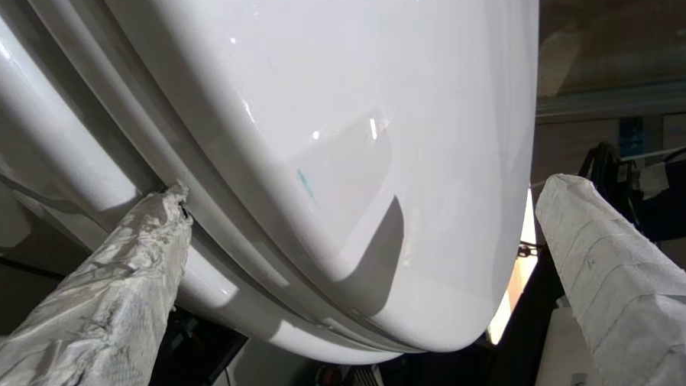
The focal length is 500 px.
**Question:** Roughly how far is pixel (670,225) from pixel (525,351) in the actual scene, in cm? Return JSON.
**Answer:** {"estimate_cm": 25.8}

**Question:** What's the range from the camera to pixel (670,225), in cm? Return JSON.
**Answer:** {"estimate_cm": 52.7}

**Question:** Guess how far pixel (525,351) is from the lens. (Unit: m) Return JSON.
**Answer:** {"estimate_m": 0.385}

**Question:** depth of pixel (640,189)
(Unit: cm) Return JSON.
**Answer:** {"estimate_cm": 54.3}

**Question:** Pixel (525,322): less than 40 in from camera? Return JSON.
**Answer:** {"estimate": true}

